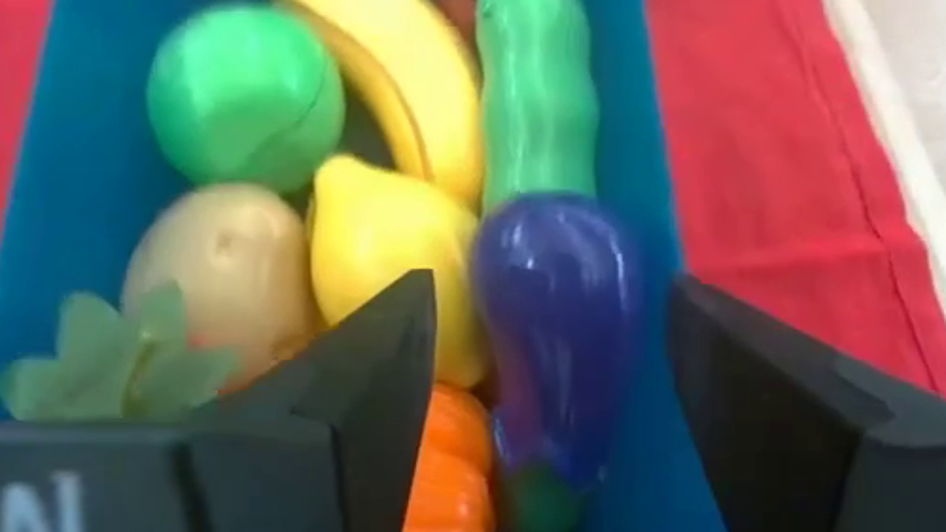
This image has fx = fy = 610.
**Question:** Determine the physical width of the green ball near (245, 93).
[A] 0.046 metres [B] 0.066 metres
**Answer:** A

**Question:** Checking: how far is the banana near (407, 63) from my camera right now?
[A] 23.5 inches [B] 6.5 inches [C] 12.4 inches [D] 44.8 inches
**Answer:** B

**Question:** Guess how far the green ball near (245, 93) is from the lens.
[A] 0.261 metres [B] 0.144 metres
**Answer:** B

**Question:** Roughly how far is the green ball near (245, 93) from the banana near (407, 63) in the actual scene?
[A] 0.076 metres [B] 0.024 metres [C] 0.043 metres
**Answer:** C

